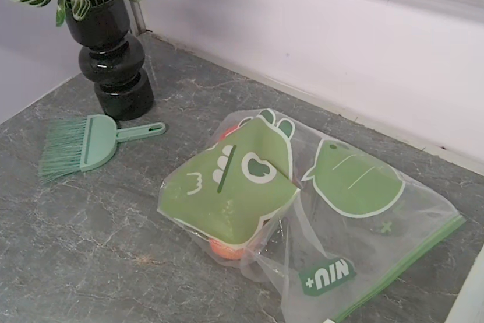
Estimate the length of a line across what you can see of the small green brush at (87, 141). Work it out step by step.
True size ~ 19.2 cm
Edge pixels: (42, 154), (160, 122)
Size in the image = sqrt((160 - 42)**2 + (154 - 122)**2) = 122 px
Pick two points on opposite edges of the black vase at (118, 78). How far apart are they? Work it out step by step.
True size ~ 17.5 cm
Edge pixels: (92, 8), (134, 118)
Size in the image = sqrt((134 - 92)**2 + (118 - 8)**2) = 118 px
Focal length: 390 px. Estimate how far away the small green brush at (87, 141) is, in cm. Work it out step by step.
Distance = focal length * true size / size in the image = 390 * 19.2 / 122 = 61.4 cm
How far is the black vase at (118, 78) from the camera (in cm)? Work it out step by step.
Distance = focal length * true size / size in the image = 390 * 17.5 / 118 = 57.8 cm
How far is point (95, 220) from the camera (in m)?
0.540
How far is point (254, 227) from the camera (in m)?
0.439
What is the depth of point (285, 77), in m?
0.699
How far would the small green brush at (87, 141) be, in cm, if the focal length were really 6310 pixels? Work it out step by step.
Distance = focal length * true size / size in the image = 6310 * 19.2 / 122 = 993.0 cm
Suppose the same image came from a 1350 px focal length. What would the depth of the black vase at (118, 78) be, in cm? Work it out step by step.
Distance = focal length * true size / size in the image = 1350 * 17.5 / 118 = 200.2 cm
